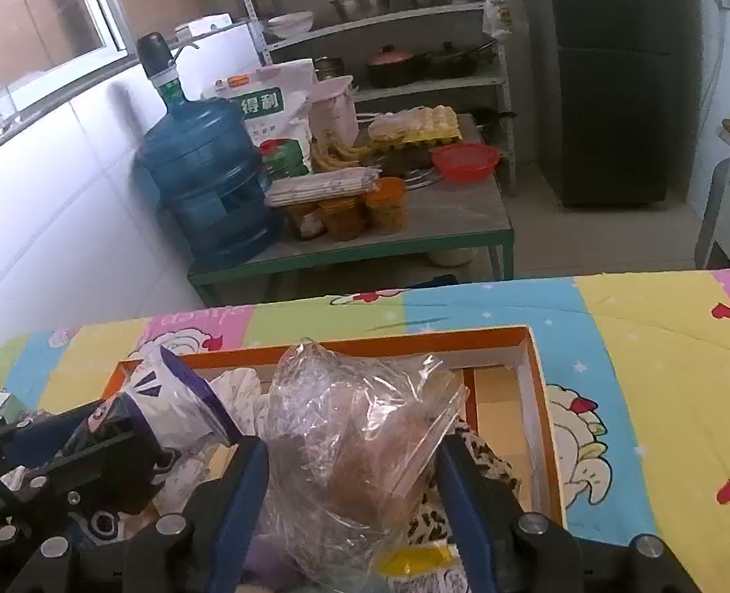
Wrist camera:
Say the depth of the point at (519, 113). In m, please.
About 1.80 meters
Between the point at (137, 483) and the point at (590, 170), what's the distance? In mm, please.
About 1883 millimeters
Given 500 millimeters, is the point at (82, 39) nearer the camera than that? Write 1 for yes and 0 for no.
0
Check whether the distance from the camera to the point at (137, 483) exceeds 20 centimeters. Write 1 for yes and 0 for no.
0
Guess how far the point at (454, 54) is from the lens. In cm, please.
About 153 centimeters
